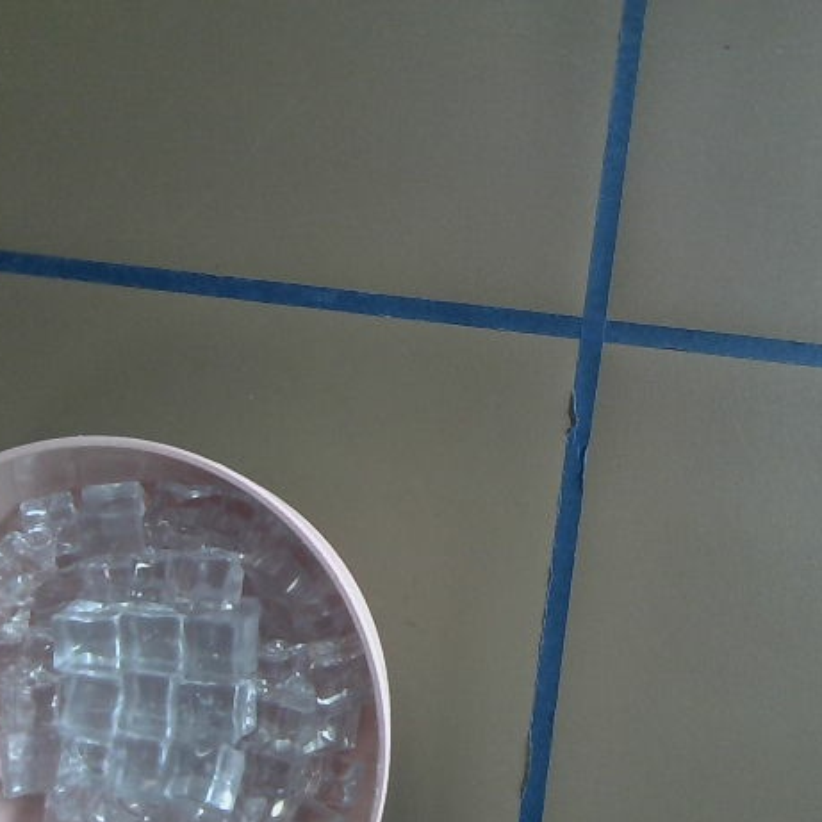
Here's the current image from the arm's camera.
**The ice at (x=84, y=628): how wide?**
Around 0.9 in.

**How far does the ice at (x=84, y=628) lie from the point of view of this shot?**
Around 12.3 in.

